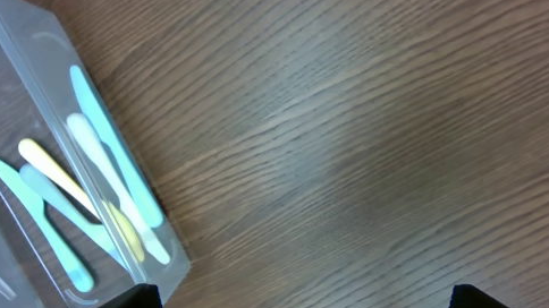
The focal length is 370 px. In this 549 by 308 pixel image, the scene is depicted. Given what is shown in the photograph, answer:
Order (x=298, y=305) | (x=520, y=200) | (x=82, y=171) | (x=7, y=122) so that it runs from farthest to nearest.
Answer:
(x=7, y=122) → (x=298, y=305) → (x=520, y=200) → (x=82, y=171)

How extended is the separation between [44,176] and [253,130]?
8.94 inches

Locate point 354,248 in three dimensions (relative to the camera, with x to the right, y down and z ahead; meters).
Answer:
(0.079, 0.093, 0.353)

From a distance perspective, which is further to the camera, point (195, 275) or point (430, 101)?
point (195, 275)

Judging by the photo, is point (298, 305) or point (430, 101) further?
point (298, 305)

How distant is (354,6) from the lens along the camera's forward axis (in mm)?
327

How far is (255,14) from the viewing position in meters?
0.344

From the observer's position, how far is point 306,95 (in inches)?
13.55

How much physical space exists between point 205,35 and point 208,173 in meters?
0.132

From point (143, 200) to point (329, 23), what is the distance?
249 mm

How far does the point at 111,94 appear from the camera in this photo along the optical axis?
1.248ft

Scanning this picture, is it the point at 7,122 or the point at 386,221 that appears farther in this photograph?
the point at 7,122

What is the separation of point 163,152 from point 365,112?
20.2 cm

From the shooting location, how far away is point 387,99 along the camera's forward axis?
0.331 meters

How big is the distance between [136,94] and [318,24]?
0.621ft

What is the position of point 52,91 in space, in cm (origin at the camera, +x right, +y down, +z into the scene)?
(-18.2, -5.1, 31.7)

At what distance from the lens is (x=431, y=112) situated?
32.5 cm

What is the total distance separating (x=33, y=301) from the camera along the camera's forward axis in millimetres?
427

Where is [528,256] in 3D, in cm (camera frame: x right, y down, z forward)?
(23.8, 9.6, 32.3)

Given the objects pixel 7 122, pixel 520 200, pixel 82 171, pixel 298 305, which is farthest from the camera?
pixel 7 122

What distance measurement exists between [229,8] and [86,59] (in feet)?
0.505

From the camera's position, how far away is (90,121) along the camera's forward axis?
37.4 cm

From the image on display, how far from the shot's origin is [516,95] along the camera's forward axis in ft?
1.016
